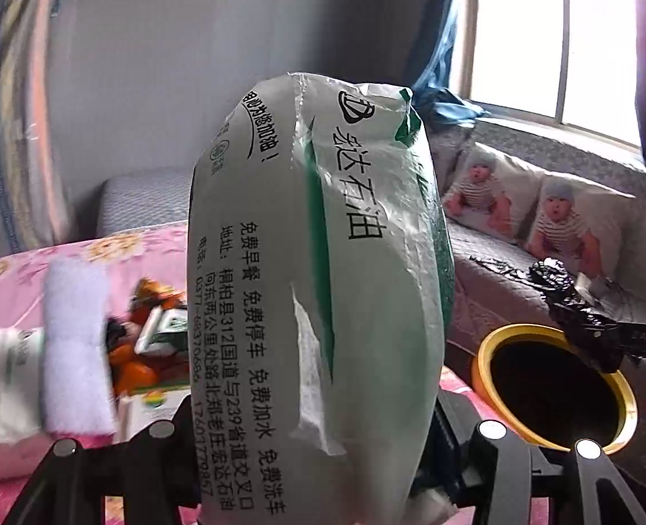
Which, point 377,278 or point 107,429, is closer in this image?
point 377,278

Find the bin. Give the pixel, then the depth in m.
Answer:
(485, 358), 0.427 m

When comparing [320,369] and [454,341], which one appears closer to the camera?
[320,369]

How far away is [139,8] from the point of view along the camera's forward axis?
1.310 m

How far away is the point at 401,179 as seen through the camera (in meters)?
0.086

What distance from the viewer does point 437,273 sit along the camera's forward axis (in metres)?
0.078

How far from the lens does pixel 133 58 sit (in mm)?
1433

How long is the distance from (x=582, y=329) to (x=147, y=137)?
2.031m

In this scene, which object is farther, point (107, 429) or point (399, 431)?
point (107, 429)

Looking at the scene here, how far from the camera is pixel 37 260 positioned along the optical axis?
1.622 feet

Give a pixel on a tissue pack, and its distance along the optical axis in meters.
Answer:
(318, 312), 0.072 meters

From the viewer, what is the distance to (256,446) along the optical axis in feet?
0.215

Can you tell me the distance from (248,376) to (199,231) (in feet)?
0.126

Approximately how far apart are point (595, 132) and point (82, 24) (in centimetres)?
281.7

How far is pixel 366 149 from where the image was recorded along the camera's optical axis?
0.087m

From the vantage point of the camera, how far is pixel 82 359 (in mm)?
227

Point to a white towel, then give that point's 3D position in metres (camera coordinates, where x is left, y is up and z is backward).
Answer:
(77,352), at (0.202, -0.072, -0.227)

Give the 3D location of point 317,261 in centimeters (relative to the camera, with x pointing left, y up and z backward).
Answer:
(0.1, 0.0, -7.5)

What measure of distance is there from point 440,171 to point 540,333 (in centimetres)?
135.3

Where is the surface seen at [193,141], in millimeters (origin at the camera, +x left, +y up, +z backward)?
(757, 706, -1853)
